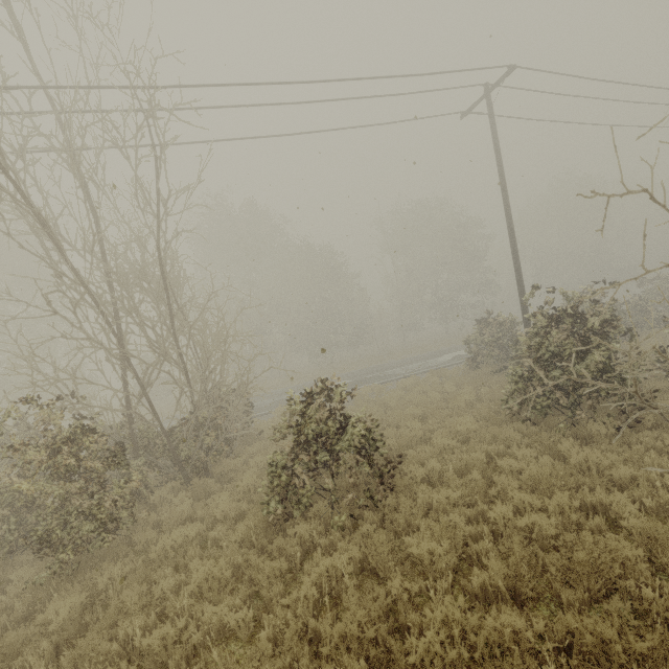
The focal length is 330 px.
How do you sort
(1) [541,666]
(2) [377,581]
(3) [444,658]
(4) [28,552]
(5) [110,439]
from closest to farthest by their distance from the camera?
(1) [541,666], (3) [444,658], (2) [377,581], (4) [28,552], (5) [110,439]

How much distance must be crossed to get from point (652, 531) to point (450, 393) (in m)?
9.54

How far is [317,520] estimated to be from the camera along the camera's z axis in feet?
22.1

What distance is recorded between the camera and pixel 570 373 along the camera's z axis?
28.6 ft

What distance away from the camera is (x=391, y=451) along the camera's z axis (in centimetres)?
979

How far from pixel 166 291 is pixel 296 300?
22.5 m

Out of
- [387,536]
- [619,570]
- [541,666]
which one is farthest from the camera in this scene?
[387,536]

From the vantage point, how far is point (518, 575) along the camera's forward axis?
14.4ft

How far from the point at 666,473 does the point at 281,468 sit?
7.41 meters

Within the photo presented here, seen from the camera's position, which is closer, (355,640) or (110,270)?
(355,640)

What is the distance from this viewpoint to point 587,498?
5832 mm

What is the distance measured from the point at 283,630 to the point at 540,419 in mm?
8555

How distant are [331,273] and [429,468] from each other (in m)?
25.6

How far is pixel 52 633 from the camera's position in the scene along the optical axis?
546 cm

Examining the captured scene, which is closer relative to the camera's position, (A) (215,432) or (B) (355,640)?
(B) (355,640)

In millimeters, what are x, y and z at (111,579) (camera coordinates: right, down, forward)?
(-4230, 4646, 6340)

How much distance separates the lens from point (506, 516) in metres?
5.62

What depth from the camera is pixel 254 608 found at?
17.0ft

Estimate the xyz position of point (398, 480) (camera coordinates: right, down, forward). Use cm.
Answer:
(136, 308, 706)

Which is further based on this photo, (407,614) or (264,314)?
(264,314)
